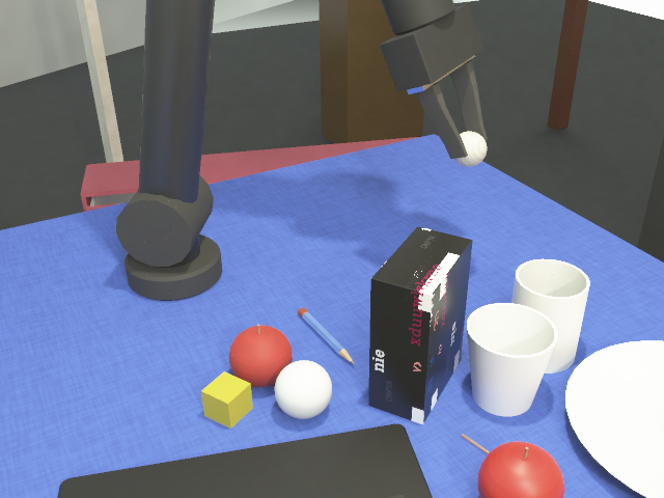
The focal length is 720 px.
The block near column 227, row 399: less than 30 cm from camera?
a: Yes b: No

b

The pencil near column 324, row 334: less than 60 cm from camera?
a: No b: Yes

a

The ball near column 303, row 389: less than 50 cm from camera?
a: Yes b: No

b

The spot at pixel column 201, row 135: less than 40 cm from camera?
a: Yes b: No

b

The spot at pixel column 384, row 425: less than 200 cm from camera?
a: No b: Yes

b

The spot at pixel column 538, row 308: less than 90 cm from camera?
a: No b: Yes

b

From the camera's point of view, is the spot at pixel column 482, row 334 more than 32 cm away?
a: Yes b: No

a

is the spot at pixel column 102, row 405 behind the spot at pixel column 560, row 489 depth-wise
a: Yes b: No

a

